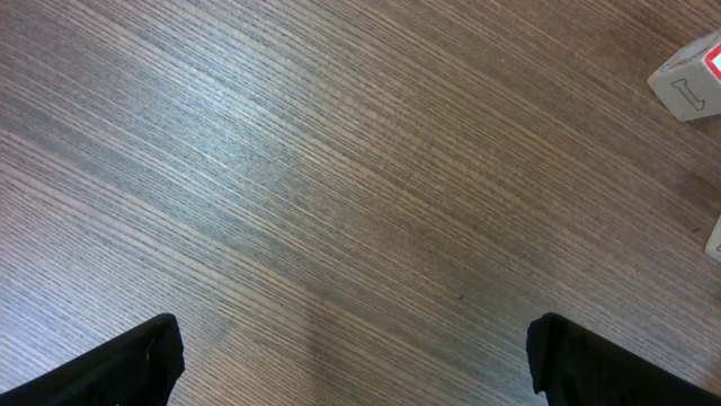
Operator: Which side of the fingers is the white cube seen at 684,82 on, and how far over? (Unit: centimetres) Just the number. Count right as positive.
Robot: 15.8
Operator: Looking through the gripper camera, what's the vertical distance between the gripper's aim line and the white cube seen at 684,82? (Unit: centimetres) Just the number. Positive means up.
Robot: 4.8
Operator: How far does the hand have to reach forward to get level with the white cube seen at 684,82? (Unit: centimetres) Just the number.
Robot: 11.4
